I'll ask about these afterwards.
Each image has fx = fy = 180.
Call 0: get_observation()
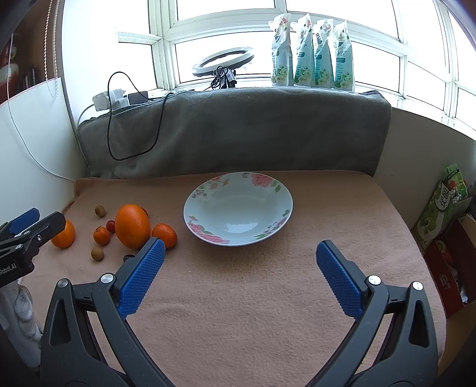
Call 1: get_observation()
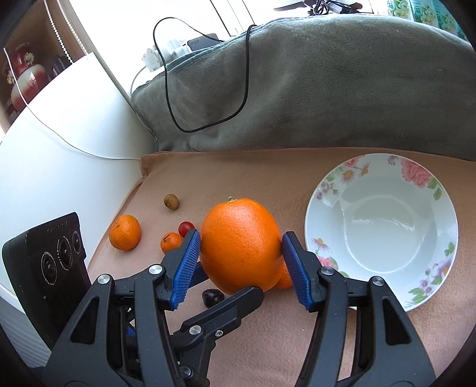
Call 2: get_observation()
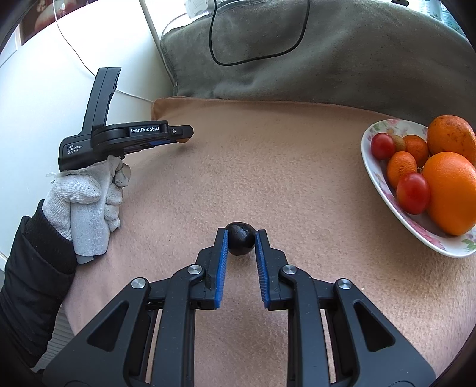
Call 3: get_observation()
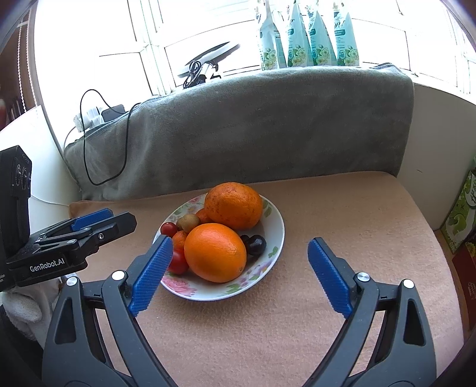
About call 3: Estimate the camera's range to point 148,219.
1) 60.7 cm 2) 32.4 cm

2

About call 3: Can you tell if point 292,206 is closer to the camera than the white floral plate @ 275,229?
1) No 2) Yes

1

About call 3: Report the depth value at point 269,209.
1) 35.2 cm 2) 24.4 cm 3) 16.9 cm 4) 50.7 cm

2

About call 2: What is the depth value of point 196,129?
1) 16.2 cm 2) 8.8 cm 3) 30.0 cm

3

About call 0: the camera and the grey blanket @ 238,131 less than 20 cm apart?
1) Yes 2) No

2

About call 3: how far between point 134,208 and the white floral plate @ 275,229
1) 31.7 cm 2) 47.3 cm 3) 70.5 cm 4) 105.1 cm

1

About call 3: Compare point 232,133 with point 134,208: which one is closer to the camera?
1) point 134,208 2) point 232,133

2

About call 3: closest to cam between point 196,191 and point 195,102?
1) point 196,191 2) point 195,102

2

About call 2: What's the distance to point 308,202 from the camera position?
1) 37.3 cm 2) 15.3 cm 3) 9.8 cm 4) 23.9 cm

2

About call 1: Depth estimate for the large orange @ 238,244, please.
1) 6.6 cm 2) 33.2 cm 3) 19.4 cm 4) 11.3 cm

4

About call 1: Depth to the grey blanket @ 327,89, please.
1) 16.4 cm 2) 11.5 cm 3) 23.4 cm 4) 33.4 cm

1

